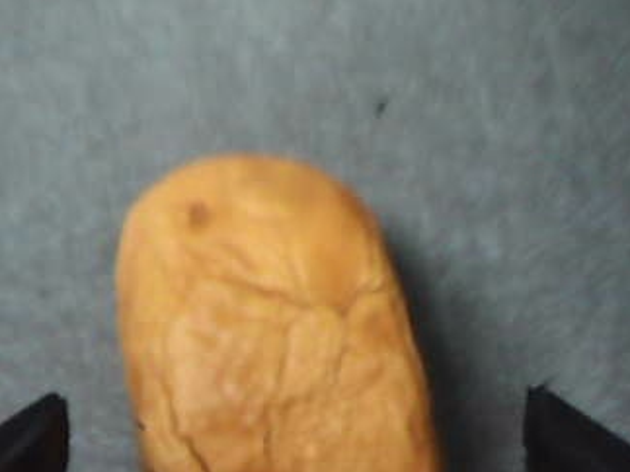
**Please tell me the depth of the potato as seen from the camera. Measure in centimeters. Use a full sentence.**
Seen from the camera, the potato lies at a depth of 12.8cm.

